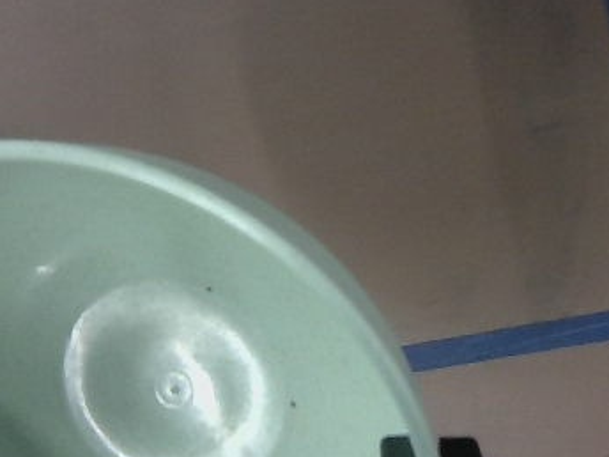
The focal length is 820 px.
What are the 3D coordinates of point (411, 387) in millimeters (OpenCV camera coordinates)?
(18, 27, 139)

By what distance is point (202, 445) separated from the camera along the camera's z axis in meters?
0.19

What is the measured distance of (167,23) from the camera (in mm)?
291

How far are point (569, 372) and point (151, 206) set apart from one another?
16.6cm

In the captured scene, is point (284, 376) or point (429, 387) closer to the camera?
point (284, 376)

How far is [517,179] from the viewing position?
0.27 metres

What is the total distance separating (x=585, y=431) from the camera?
271 millimetres

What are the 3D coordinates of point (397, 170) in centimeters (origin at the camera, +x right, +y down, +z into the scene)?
(3.1, -1.9, 27.6)

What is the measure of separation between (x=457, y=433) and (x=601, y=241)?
0.270 ft

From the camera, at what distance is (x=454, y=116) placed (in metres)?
0.27

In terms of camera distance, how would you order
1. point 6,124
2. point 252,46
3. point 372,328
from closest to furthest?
point 372,328, point 252,46, point 6,124

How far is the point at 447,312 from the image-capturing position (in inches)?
10.98

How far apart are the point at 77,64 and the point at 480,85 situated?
145 mm

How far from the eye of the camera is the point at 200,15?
287mm

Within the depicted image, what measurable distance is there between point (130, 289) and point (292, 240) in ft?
0.17

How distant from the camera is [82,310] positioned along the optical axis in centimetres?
18.9

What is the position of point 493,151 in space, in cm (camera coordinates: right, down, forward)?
(6.2, -2.5, 26.7)

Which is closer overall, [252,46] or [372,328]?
[372,328]

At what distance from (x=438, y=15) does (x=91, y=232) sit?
0.14 meters

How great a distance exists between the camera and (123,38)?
0.970 ft

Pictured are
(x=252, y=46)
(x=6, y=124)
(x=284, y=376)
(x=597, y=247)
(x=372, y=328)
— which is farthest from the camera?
(x=6, y=124)

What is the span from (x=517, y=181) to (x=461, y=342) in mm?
58
